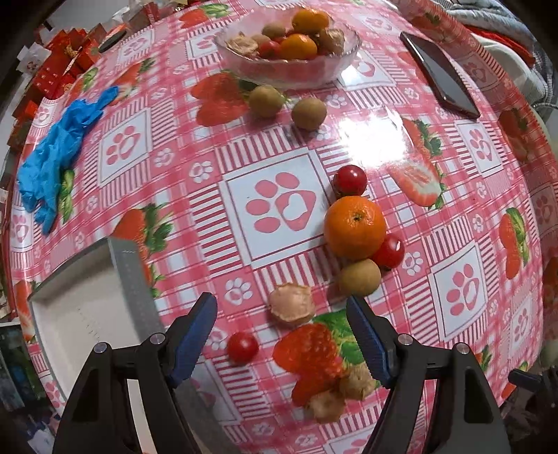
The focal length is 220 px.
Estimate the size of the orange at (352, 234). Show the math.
True span ≈ 3.8 cm
Edges: (347, 258), (362, 197)
Span in pixels = √((362 − 347)² + (258 − 197)²) = 63 px
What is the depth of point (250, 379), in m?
0.136
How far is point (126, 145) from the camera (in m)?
0.160
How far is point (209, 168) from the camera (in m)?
0.155
